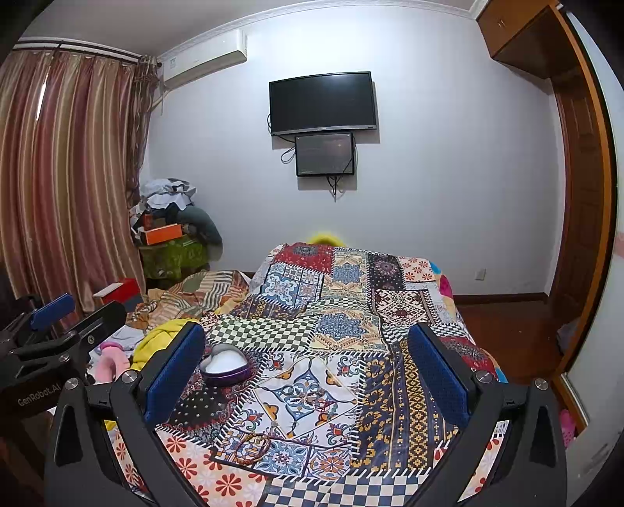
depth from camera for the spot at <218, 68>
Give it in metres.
Somewhere near 1.484 metres.

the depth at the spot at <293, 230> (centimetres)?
Somewhere near 177.6 centimetres.

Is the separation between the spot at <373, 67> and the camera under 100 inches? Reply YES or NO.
YES.

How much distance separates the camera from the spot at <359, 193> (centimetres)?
Roughly 157.8 centimetres.

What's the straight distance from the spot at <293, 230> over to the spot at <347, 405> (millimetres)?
Close to 1501 millimetres.

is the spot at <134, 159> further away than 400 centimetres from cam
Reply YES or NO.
NO.

